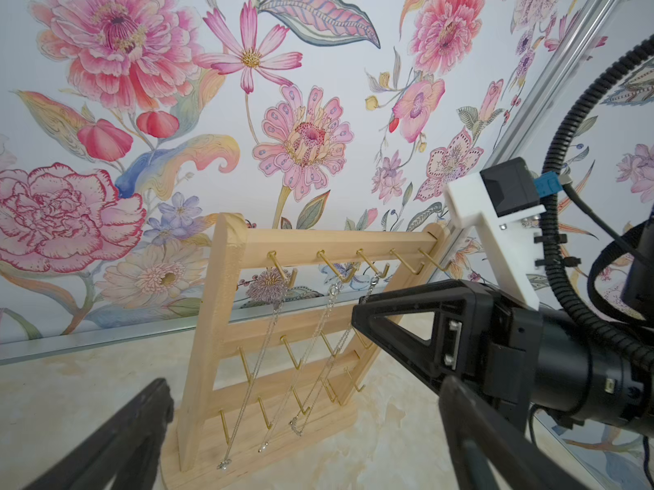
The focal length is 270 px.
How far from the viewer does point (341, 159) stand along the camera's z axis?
1.384 feet

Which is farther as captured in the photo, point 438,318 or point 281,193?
point 281,193

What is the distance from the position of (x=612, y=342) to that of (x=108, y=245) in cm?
44.2

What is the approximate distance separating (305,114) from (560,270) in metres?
0.29

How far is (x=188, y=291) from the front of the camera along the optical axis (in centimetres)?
41.0

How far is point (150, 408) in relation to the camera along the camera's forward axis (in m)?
0.08

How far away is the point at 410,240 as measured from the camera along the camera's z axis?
25.9 centimetres

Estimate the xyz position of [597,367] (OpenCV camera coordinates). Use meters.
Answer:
(0.140, 0.060, 0.156)

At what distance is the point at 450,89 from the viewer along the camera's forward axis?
0.47 m

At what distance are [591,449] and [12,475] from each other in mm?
851

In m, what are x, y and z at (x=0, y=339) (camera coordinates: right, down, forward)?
(-0.403, 0.110, 0.311)

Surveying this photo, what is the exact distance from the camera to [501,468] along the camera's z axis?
0.07 meters

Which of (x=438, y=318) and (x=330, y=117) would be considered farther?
(x=330, y=117)

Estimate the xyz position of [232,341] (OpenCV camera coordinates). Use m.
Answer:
(-0.074, 0.070, 0.212)

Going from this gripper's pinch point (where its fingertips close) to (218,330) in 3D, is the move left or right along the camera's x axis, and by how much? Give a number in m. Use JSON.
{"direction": "left", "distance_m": 0.067}

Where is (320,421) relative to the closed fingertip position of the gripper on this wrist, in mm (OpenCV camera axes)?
(-3, 168, 269)

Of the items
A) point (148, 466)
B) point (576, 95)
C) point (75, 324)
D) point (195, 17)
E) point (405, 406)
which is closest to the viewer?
point (148, 466)

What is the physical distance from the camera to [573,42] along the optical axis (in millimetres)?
538

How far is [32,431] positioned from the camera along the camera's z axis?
255 millimetres

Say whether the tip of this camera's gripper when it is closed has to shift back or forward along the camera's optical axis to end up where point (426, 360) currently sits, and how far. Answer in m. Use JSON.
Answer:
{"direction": "forward", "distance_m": 0.089}

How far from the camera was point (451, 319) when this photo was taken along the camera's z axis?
0.17 metres

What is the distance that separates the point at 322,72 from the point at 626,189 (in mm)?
561

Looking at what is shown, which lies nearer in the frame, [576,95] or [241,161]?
[241,161]

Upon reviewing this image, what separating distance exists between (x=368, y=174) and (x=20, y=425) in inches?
20.36

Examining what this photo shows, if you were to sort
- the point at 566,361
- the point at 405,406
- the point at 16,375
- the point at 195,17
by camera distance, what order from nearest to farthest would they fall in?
the point at 566,361 < the point at 195,17 < the point at 16,375 < the point at 405,406

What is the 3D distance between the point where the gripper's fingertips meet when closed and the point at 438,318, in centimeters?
11.1

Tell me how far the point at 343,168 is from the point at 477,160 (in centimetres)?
36.9
